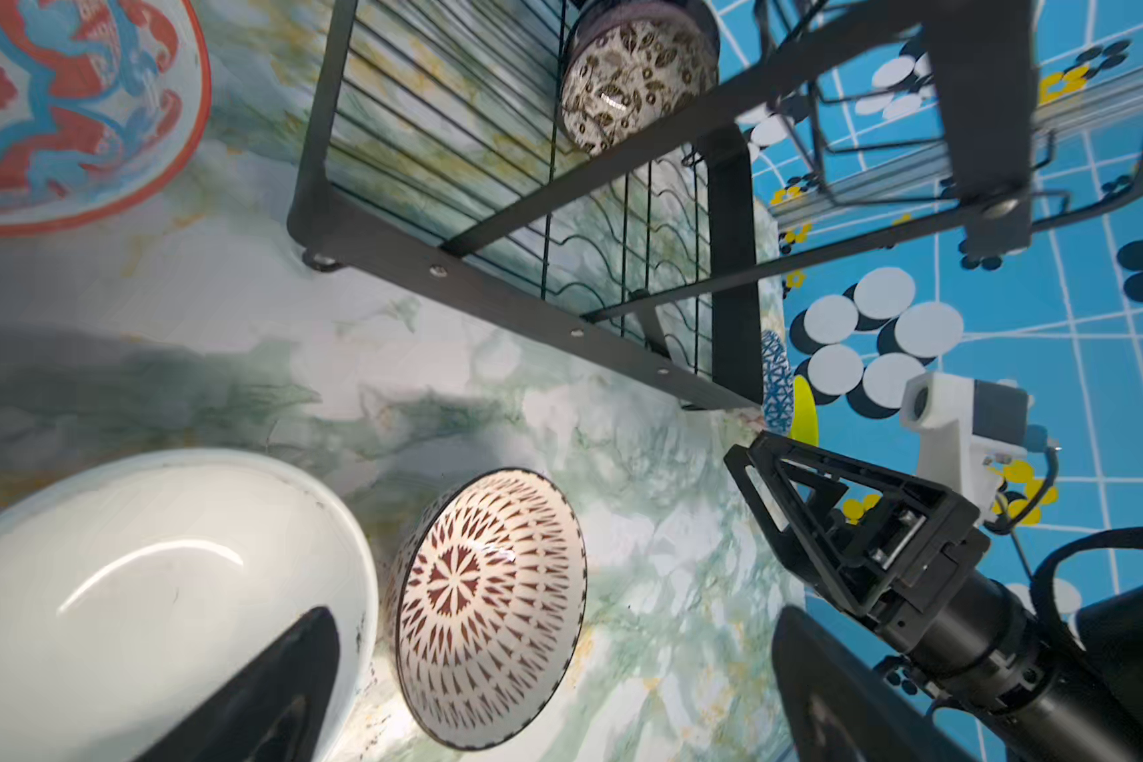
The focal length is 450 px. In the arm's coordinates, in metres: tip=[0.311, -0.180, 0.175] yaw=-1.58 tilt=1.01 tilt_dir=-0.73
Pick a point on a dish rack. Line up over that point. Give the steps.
Dish rack: at (452, 195)
Going straight down, the gripper lands at: (316, 562)
Error right in the image ≈ 0.072 m
Error up in the image ≈ 0.203 m
Image right, in the arm's axes = (cos(yaw), sin(yaw)) = (cos(-1.58), sin(-1.58)) = (-0.009, -1.000)
Image up, in the arm's axes = (-sin(yaw), cos(yaw)) = (1.000, -0.009)
Move = error right × image right + error up × image up = 0.072 × (-0.009, -1.000) + 0.203 × (1.000, -0.009) = (0.202, -0.074) m
Target = tip + move = (0.311, -0.180) + (0.202, -0.074) = (0.513, -0.254) m
Length of the move = √(0.202² + (-0.074)²) = 0.215 m
Lined up before the move (within 0.02 m)? 0.215 ≥ 0.02, so no
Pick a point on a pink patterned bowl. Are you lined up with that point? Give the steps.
Pink patterned bowl: at (487, 588)
Going straight down, the gripper lands at: (316, 562)
Error right in the image ≈ 0.107 m
Error up in the image ≈ -0.027 m
Image right, in the arm's axes = (cos(yaw), sin(yaw)) = (cos(-1.58), sin(-1.58)) = (-0.009, -1.000)
Image up, in the arm's axes = (-sin(yaw), cos(yaw)) = (1.000, -0.009)
Move = error right × image right + error up × image up = 0.107 × (-0.009, -1.000) + (-0.027) × (1.000, -0.009) = (-0.028, -0.107) m
Target = tip + move = (0.311, -0.180) + (-0.028, -0.107) = (0.283, -0.287) m
Length of the move = √((-0.028)² + (-0.107)²) = 0.111 m
Lined up (within 0.02 m)? 0.111 ≥ 0.02, so no
